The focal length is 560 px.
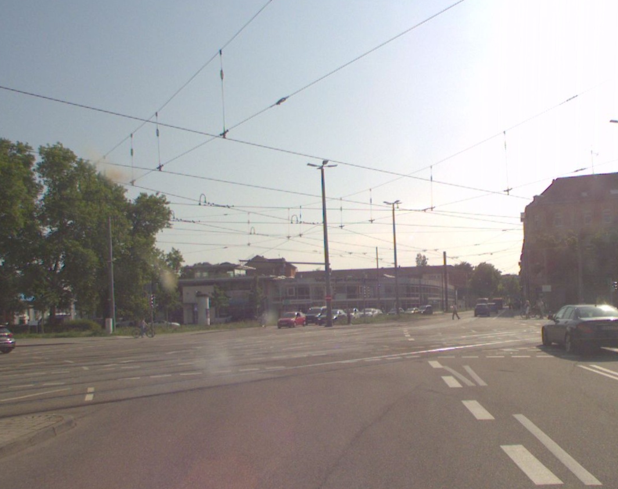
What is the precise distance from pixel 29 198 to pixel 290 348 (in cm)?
4201

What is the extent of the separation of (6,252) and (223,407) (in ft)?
172

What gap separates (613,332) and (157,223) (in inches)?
2525

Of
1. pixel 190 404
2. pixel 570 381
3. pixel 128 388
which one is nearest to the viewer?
pixel 190 404

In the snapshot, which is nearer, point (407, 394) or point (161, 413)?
point (161, 413)

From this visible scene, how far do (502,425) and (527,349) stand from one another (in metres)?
11.1

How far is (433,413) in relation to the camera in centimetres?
781

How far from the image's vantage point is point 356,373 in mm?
12690

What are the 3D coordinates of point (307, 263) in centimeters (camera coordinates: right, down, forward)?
(10, 173, 4887)

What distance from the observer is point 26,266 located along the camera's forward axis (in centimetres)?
5838

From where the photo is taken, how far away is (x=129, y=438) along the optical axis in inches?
275

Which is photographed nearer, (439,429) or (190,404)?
(439,429)

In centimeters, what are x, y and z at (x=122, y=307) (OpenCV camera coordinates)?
(-2275, 797, 7203)

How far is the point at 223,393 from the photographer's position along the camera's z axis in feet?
34.4

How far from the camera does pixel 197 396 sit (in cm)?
1001

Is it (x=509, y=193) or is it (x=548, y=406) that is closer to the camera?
(x=548, y=406)

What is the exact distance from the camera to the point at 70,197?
193ft

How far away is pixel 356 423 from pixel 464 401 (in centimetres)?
233

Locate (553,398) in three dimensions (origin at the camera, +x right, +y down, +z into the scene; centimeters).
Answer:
(403, 249, 869)

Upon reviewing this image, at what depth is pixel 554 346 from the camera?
58.7 ft

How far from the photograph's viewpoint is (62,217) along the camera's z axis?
2262 inches

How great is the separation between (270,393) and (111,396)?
295 cm

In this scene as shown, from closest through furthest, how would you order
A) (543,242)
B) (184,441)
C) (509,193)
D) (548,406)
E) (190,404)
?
(184,441) < (548,406) < (190,404) < (509,193) < (543,242)
